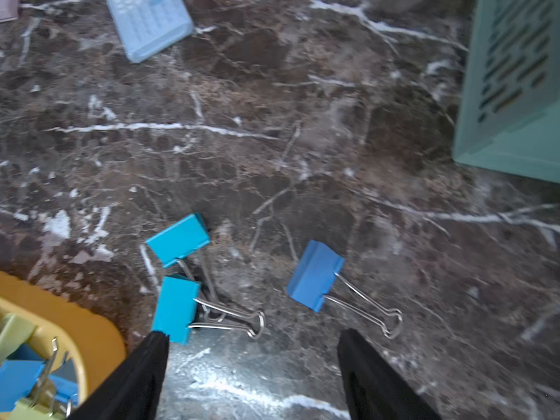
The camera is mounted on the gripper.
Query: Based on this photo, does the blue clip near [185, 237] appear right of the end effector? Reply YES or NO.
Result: NO
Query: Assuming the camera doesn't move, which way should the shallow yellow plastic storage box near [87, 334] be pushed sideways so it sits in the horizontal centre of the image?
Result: right
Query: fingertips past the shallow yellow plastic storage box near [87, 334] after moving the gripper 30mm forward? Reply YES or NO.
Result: NO
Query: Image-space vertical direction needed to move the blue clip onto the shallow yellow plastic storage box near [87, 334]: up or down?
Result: down
